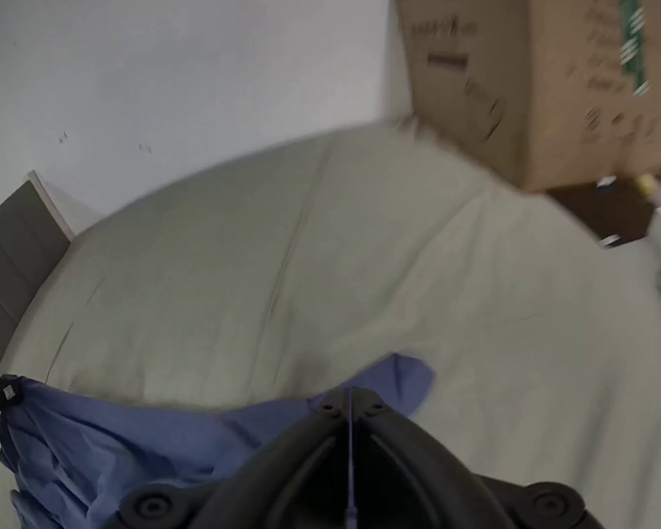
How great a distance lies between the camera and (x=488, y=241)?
0.325 metres

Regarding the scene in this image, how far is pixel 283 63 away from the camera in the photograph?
2.343 ft

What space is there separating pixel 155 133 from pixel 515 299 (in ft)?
3.488

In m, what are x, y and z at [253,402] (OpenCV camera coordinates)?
(-0.074, 0.130, 0.243)

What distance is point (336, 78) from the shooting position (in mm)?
762

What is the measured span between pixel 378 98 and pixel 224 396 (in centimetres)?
90.8

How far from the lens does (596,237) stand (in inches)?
10.95

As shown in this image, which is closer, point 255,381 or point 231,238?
point 255,381

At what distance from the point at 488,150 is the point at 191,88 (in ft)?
2.776

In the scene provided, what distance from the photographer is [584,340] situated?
0.638ft

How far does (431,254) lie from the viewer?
1.087 ft

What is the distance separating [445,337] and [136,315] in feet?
1.477

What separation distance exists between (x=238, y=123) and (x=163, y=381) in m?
0.799

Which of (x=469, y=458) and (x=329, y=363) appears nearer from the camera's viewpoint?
(x=469, y=458)

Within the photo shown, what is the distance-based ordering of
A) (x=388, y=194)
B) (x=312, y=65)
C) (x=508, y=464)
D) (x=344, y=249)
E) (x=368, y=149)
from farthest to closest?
(x=312, y=65)
(x=368, y=149)
(x=388, y=194)
(x=344, y=249)
(x=508, y=464)

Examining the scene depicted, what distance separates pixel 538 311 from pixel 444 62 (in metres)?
0.568

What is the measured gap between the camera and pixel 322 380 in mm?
247

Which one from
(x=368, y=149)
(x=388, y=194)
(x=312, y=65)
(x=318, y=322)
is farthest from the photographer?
(x=312, y=65)

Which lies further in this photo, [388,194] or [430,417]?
[388,194]

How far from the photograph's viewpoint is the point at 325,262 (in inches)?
14.45

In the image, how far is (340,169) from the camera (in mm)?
584

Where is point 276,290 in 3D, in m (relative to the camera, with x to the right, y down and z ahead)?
(-0.068, 0.033, 0.352)

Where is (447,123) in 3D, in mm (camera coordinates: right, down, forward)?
(278, -346, 595)
